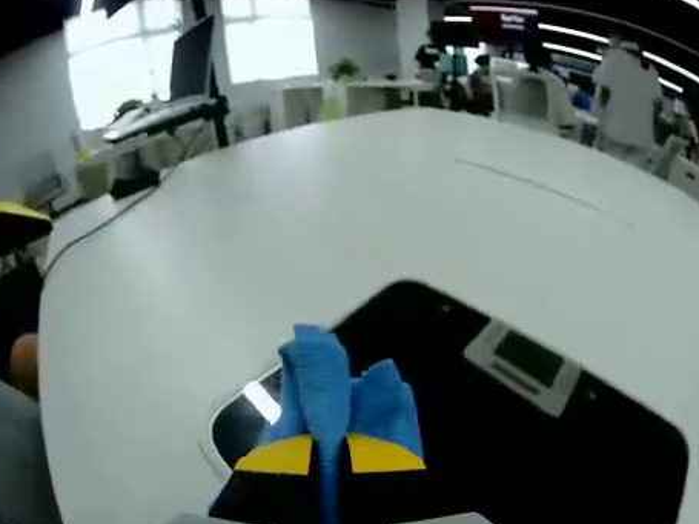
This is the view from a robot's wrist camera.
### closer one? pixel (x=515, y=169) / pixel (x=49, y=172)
Pixel (x=515, y=169) is in front.

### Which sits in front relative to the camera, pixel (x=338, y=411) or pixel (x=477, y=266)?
Pixel (x=338, y=411) is closer to the camera.

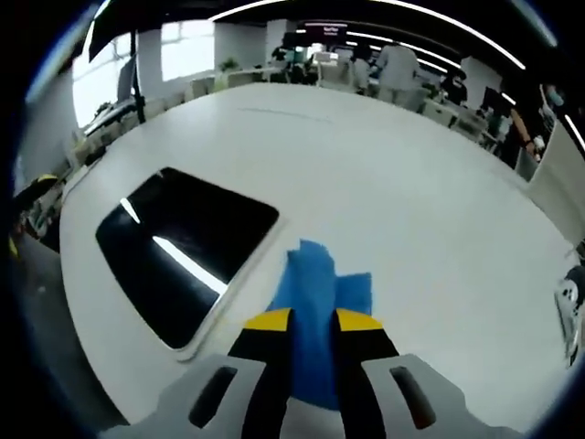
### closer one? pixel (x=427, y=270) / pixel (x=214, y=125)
Pixel (x=427, y=270) is in front.

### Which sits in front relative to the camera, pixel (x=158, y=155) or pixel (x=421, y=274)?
Pixel (x=421, y=274) is closer to the camera.

